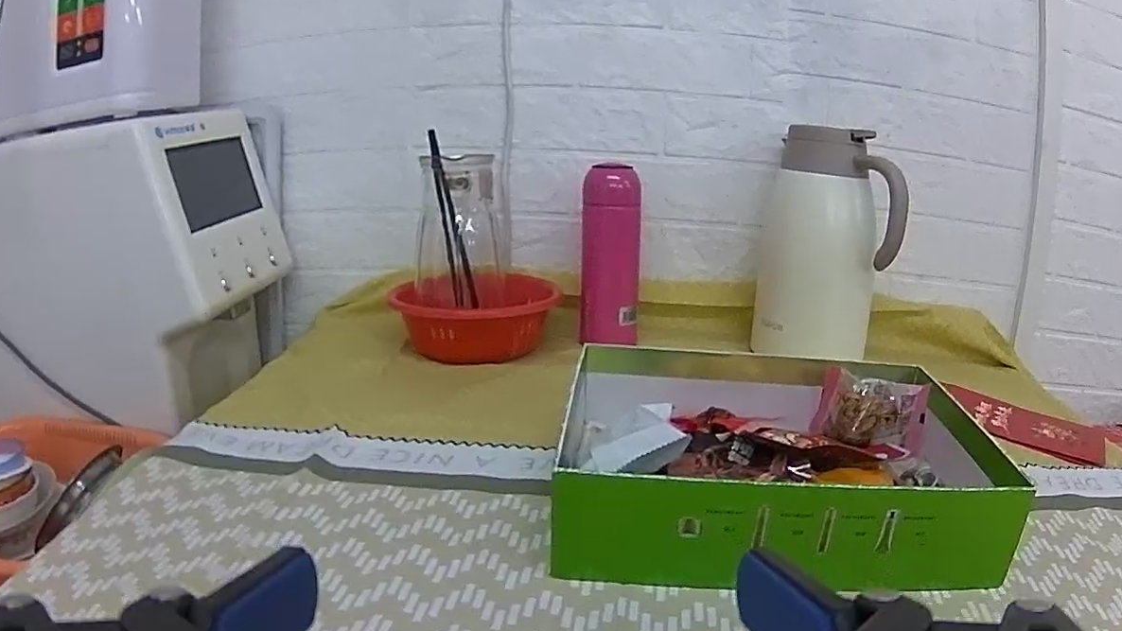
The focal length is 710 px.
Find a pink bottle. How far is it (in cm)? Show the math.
Position in the image: (609, 253)
Endpoints: (581, 253), (640, 254)
Span in the image = √((640 - 581)² + (254 - 253)²) = 59 px
Real span ≈ 6.3 cm
Distance = focal length × real span / span in the image = 710 × 6.3 / 59 = 75.8 cm
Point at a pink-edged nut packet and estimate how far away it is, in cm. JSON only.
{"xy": [873, 406], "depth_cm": 48.8}
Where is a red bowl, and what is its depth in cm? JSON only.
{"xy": [472, 322], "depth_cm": 67.8}
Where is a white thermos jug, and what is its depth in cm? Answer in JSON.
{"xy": [817, 248], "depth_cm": 67.9}
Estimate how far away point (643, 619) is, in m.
0.352
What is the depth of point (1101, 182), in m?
0.698
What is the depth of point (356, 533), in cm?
42.1
